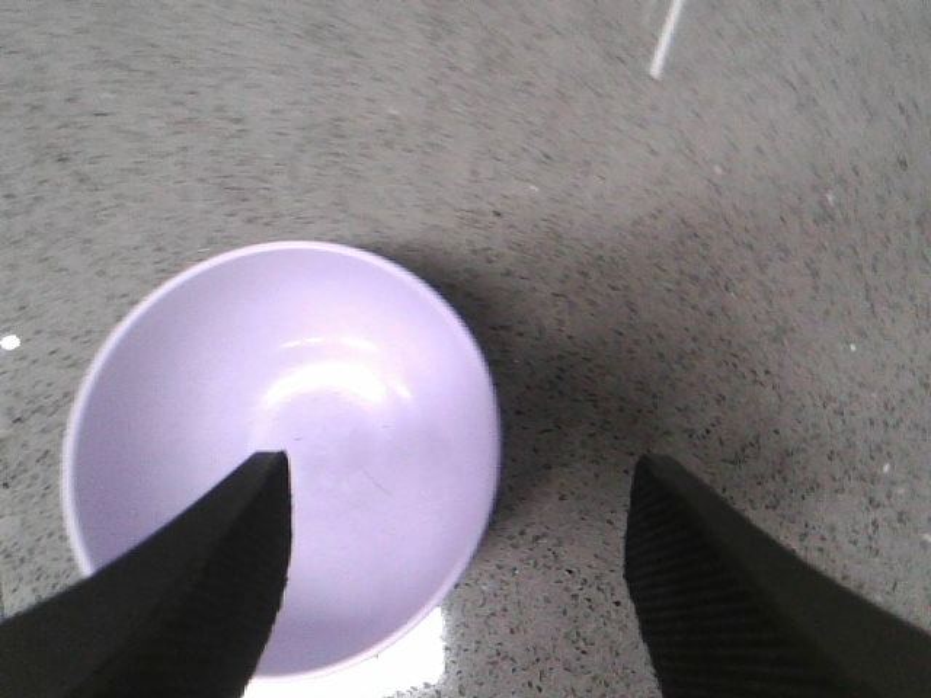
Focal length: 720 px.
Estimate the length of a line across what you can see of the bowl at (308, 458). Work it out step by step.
Actual size ~ 13.1 cm
Edges: (107, 340), (472, 554)
Size in the image = sqrt((472 - 107)**2 + (554 - 340)**2) = 423 px
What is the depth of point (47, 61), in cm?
31.5
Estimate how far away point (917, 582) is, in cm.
25.6
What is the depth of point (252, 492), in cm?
9.9
